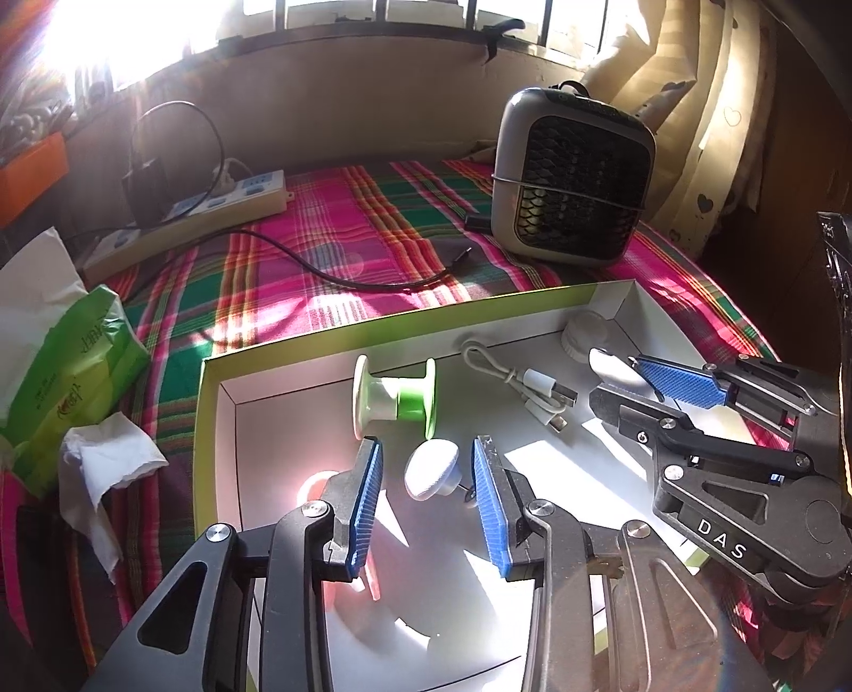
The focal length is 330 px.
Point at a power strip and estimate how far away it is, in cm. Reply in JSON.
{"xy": [212, 205], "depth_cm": 24.6}
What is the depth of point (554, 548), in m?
0.063
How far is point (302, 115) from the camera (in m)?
0.334
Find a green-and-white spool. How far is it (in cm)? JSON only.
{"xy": [396, 400], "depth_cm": 12.3}
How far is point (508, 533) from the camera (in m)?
0.071
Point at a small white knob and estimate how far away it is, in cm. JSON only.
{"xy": [431, 470], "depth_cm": 10.8}
